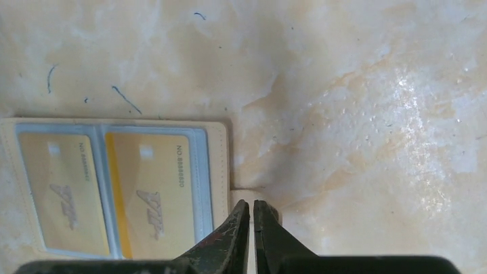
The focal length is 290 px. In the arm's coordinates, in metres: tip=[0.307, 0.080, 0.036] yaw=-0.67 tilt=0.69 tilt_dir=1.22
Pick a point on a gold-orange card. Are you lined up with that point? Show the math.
Gold-orange card: at (149, 157)
Where the gripper would land if lowered vertically: (263, 191)
Gap right in the image ≈ -0.068 m
Gap up in the image ≈ 0.019 m
Image right, in the arm's axes = (cos(yaw), sin(yaw)) = (cos(-0.67), sin(-0.67)) = (0.784, -0.621)
Image up, in the arm's axes = (-sin(yaw), cos(yaw)) = (0.621, 0.784)
Move = gap right × image right + gap up × image up = -0.068 × (0.784, -0.621) + 0.019 × (0.621, 0.784) = (-0.042, 0.057) m
Target = tip + move = (0.307, 0.080) + (-0.042, 0.057) = (0.265, 0.137) m
Length of the move = √((-0.042)² + 0.057²) = 0.071 m
Lined up (within 0.02 m)? 0.071 ≥ 0.02, so no
